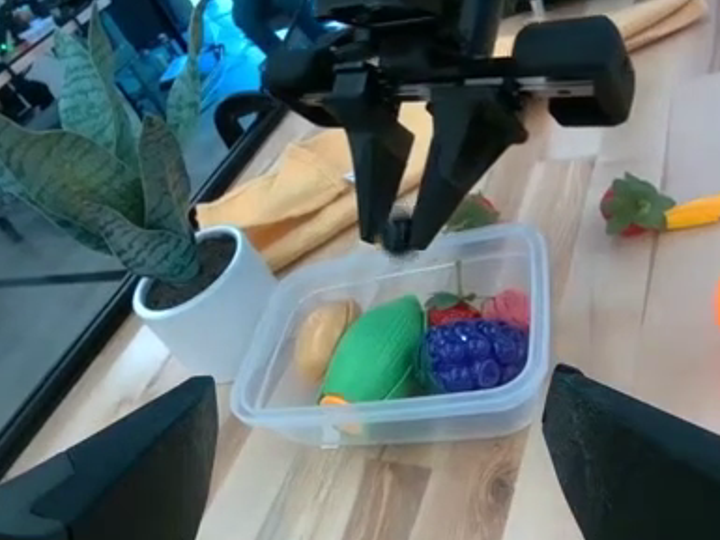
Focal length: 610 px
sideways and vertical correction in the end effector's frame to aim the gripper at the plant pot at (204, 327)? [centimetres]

8.9cm left, 10.6cm down

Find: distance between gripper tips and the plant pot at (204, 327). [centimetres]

31.3cm

